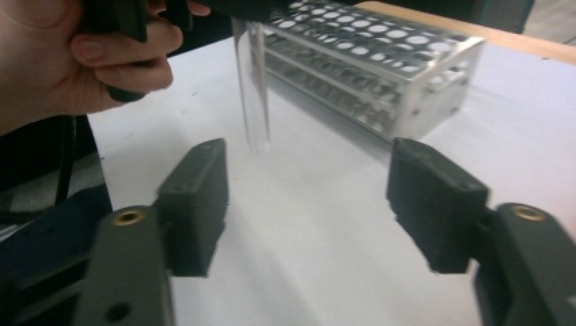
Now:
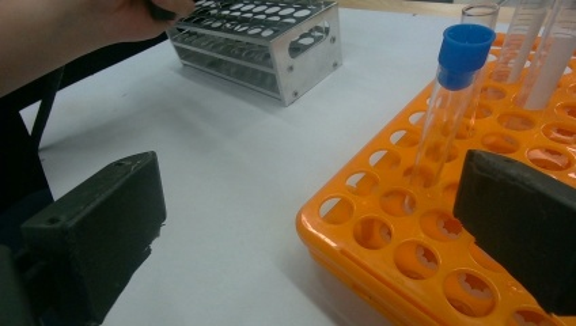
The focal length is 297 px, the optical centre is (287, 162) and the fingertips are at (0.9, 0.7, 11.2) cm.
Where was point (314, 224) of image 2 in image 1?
out of view
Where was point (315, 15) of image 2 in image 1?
[459, 53]
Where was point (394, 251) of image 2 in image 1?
out of view
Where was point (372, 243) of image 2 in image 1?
out of view
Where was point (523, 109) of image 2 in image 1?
out of view
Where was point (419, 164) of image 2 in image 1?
out of view
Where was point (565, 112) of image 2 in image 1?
out of view
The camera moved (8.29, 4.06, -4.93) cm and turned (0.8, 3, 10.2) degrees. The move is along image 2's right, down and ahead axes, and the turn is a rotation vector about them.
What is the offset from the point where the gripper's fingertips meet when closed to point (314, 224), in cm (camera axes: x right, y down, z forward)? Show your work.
Match in image 1: out of view, so can't triangulate
Depth ≈ 15.2 cm
Right of the camera = (x - centre x) * depth / focal length = (314 - 287) * 15.2 / 297 = 1.4 cm
Down from the camera = (y - centre y) * depth / focal length = (224 - 162) * 15.2 / 297 = 3.2 cm
From the fingertips = (right, down, depth) - fingertips = (1.4, 3.2, 15.2) - (0.9, 0.7, 11.2) = (0.5, 2.5, 4.0) cm
Between the fingers? no
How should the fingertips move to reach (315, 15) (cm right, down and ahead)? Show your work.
Match in image 1: (459, 53)
Lens distortion: small
Corrected for the turn = (459, 53) rotated by (-0.8, -3, -10.2) degrees = (417, 34)
Parallax in x = 417 - 315 = 102 px
Pixels from centre = 417 - 287 = 130 px
Depth = (focal length * move right - pixels from centre * move ahead) / parallax = (297 * 8.29 - 130 * (-4.93)) / 102 = (2462.13 - (-640.9)) / 102 = 3103.03 / 102 = 30.4 cm
Right of the camera ≈ 2.9 cm
Down from the camera ≈ -15.2 cm
From the fingertips = (right, down, depth) - fingertips = (2.9, -15.2, 30.4) - (0.9, 0.7, 11.2) = (2.0, -15.9, 19.2) cm
Between the fingers? no
